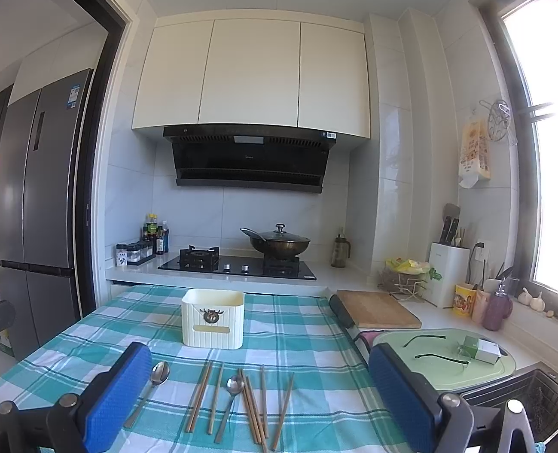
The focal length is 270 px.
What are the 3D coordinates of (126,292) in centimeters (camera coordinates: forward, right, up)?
(94.6, -63.7, -25.9)

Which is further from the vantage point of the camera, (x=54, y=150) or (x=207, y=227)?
(x=207, y=227)

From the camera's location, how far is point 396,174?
1186mm

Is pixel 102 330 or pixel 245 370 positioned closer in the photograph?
pixel 245 370

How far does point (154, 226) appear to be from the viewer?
59.14 inches

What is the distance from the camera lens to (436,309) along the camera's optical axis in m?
0.865

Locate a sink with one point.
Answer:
(530, 402)

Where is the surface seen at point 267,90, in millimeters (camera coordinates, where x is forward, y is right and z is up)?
(1249, -45, 716)

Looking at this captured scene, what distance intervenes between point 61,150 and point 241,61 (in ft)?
3.420

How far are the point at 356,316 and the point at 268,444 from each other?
485 mm

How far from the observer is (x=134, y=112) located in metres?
1.207

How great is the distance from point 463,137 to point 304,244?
0.957 m

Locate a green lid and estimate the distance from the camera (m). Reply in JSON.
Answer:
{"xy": [444, 366], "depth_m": 0.438}

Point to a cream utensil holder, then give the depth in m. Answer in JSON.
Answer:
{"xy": [213, 318], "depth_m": 0.614}

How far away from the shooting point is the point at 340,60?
125.9 centimetres

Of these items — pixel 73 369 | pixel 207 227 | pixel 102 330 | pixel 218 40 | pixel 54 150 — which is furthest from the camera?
pixel 207 227

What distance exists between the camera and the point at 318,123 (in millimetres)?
1273

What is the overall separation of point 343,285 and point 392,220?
0.396 meters

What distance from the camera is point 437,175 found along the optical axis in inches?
40.34

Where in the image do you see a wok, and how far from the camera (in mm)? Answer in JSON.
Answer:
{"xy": [276, 243], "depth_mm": 1261}

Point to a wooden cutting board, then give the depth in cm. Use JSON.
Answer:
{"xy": [377, 310], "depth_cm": 78.7}

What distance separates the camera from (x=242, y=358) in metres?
0.587
